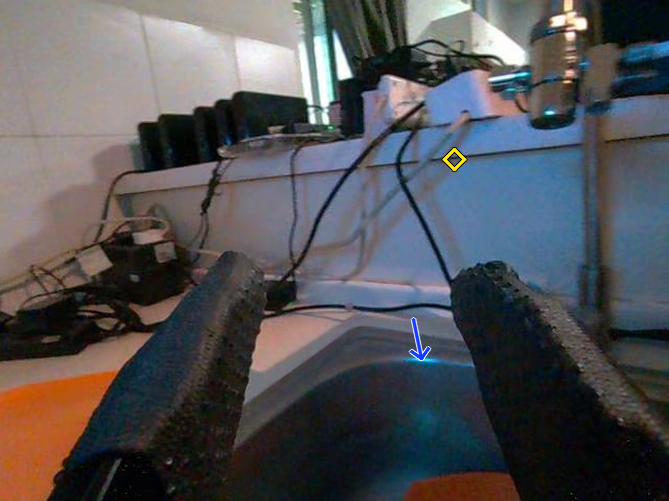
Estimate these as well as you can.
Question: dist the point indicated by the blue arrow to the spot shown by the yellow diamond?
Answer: 22.8 cm

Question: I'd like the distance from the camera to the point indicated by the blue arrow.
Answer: 46.1 cm

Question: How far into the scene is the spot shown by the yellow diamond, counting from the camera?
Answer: 47.9 cm

